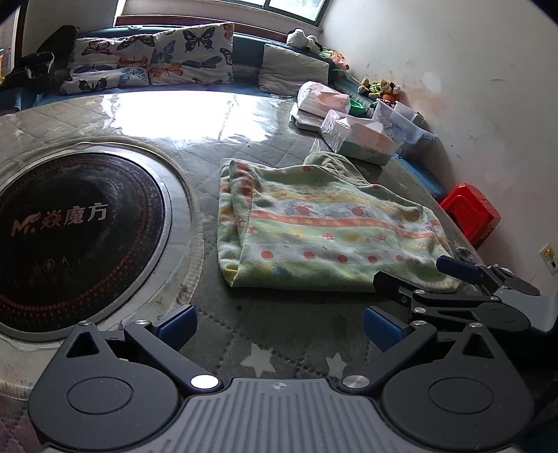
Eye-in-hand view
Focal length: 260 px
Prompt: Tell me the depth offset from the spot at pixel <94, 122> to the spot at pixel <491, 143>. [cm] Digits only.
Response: 85.4

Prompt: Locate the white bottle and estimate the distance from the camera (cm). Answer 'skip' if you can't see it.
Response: skip

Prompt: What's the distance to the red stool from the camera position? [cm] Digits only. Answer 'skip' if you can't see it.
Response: 111.6

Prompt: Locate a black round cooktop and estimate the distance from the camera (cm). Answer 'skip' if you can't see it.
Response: <70, 237>, 17.2 centimeters

